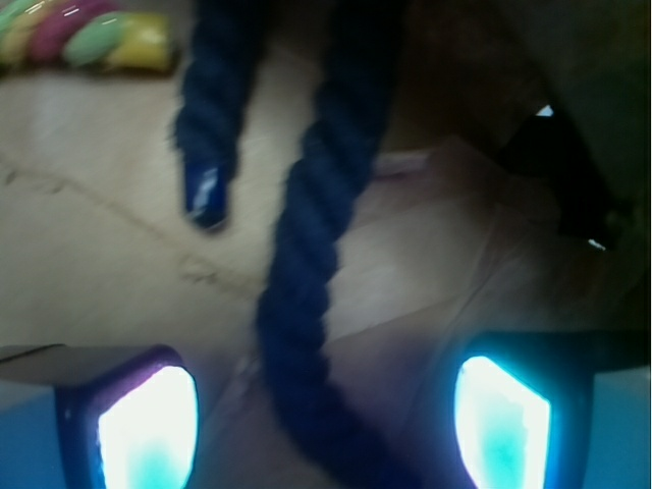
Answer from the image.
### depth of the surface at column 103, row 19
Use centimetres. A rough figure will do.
8 cm

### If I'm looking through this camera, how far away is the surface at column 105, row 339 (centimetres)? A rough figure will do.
9 cm

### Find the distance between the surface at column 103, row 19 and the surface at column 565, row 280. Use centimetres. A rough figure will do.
14 cm

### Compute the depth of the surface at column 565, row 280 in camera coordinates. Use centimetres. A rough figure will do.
10 cm

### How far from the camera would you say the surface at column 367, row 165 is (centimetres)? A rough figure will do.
8 cm

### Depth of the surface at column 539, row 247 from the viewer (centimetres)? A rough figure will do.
10 cm

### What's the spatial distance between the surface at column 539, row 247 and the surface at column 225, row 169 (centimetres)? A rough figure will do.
9 cm

